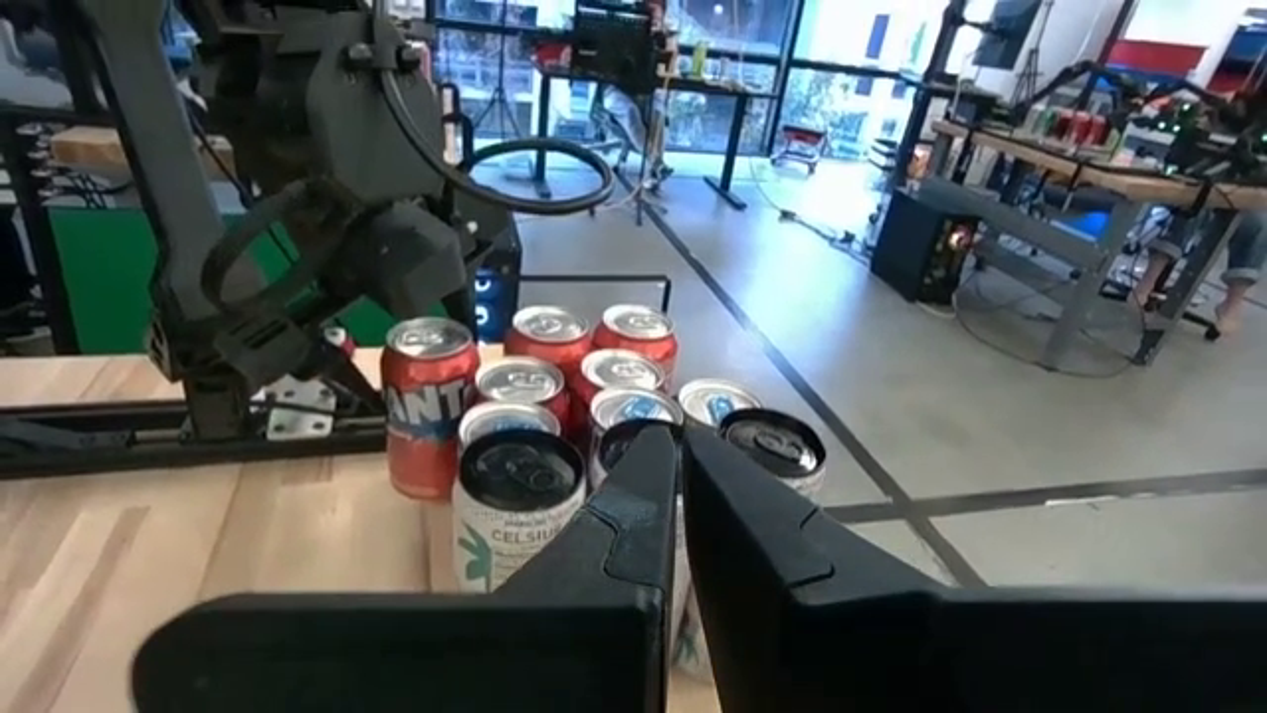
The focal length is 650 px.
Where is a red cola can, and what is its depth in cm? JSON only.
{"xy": [547, 335], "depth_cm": 45.1}
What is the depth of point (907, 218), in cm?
332.1
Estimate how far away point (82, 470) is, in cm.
50.3
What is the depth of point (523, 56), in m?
4.039
